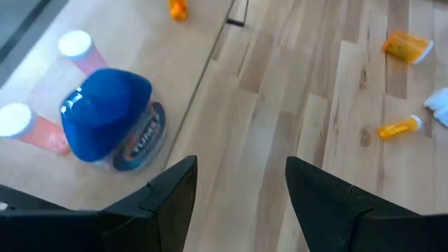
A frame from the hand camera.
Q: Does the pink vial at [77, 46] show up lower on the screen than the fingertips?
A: Nope.
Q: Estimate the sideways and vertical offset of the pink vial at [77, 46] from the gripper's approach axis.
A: Move the gripper 13.3 centimeters left and 5.5 centimeters up.
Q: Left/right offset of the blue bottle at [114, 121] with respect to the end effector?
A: Probably 7.8 centimeters left.
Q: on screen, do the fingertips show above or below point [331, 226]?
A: In the frame, the fingertips are above point [331, 226].
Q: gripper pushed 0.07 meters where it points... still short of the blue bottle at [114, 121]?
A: nope
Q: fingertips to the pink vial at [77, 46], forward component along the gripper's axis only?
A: I'd say 10.0 centimeters.
